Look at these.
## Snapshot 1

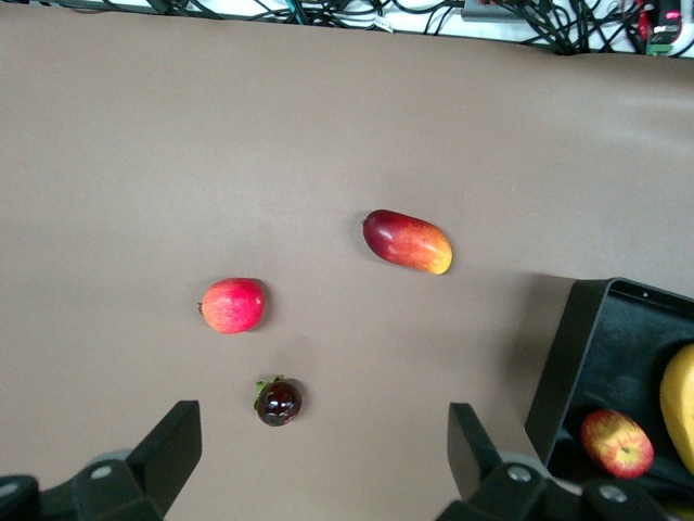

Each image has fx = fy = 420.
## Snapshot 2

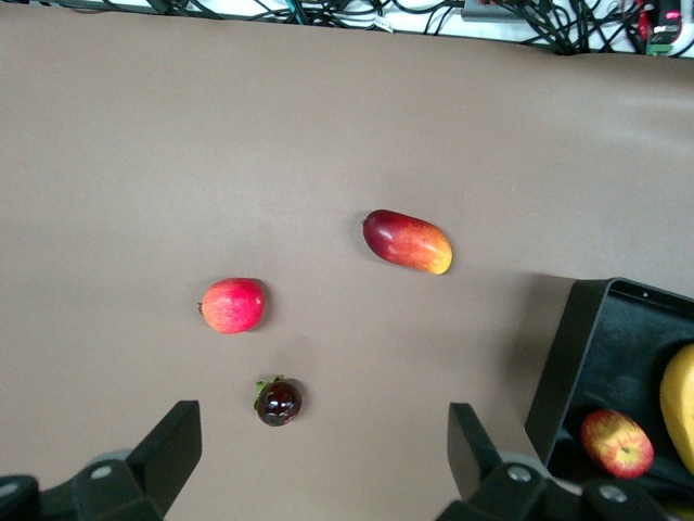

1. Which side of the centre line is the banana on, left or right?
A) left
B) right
B)
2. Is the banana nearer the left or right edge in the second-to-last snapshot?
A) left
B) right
B)
